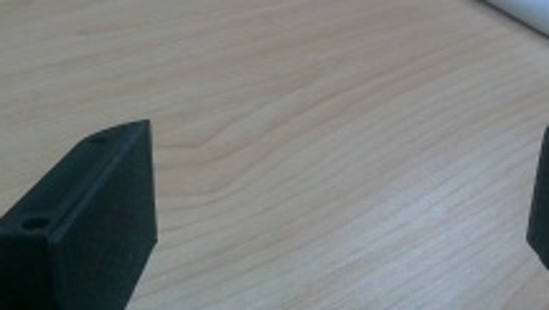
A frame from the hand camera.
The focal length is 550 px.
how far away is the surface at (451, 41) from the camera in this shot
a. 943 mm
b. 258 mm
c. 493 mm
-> b
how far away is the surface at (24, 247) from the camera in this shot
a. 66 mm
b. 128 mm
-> a
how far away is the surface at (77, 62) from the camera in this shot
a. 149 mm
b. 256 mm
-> b
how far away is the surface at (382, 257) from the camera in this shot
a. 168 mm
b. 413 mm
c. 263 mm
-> a
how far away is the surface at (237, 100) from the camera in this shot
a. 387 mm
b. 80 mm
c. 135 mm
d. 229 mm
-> d
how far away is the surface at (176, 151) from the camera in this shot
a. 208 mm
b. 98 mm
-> a
